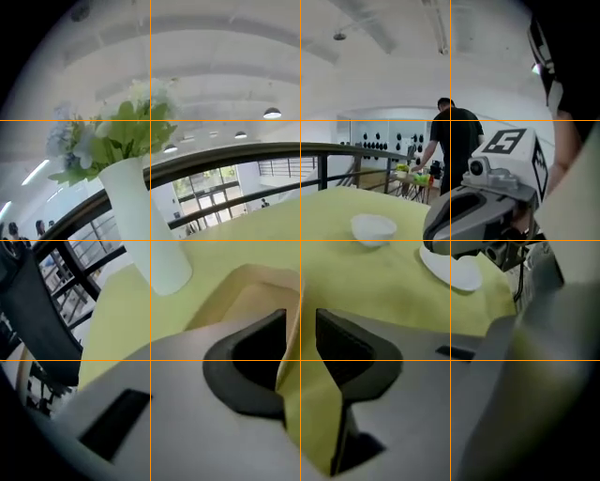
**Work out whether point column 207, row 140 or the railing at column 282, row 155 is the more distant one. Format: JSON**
{"estimate": "point column 207, row 140"}

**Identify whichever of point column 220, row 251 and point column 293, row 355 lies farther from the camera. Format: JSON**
{"estimate": "point column 220, row 251"}

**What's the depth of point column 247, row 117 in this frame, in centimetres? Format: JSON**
{"estimate_cm": 402.6}

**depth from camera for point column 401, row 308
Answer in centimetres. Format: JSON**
{"estimate_cm": 16.9}

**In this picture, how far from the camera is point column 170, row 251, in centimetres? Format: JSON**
{"estimate_cm": 20.3}

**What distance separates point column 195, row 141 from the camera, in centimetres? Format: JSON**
{"estimate_cm": 373.9}

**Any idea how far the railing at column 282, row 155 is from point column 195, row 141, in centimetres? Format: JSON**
{"estimate_cm": 572.5}

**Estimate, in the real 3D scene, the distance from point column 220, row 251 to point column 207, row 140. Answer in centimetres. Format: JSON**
{"estimate_cm": 604.3}

